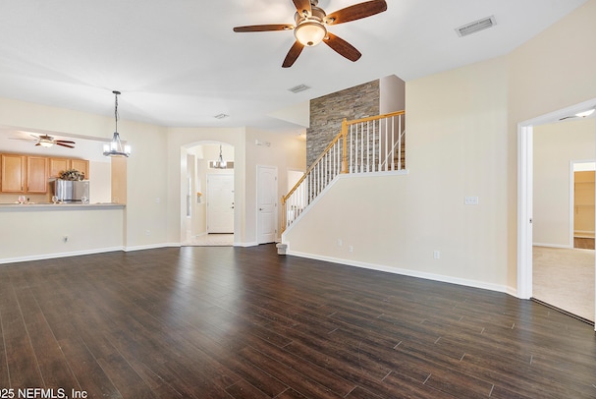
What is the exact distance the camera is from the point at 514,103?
12.2ft

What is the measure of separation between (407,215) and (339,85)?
98.2 inches

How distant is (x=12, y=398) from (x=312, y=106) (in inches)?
299

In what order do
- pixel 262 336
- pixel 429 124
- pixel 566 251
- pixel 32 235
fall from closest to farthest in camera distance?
pixel 262 336 < pixel 429 124 < pixel 32 235 < pixel 566 251

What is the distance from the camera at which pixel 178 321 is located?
110 inches

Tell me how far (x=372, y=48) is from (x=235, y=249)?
17.5 ft

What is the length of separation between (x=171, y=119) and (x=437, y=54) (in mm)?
5667

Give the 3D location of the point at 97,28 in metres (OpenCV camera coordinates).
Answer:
(-2.22, -1.88, 3.09)

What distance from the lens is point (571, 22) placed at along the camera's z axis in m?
2.99

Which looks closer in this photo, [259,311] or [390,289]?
[259,311]

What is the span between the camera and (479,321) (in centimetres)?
288

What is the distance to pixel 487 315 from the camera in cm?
304

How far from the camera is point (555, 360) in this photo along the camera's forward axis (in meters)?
2.19

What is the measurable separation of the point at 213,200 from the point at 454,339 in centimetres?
884

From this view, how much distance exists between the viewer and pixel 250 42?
346cm

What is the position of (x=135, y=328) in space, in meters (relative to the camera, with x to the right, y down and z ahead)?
(-1.55, 1.23, 2.64)

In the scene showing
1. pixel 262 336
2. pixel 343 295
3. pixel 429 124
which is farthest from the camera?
pixel 429 124

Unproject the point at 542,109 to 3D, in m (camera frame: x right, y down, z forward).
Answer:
(2.82, -1.03, 3.32)

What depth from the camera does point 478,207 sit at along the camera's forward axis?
4.03m

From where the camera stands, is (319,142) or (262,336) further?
(319,142)

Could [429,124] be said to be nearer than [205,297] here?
No

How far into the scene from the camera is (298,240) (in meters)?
6.30

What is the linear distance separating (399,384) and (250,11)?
3.50m
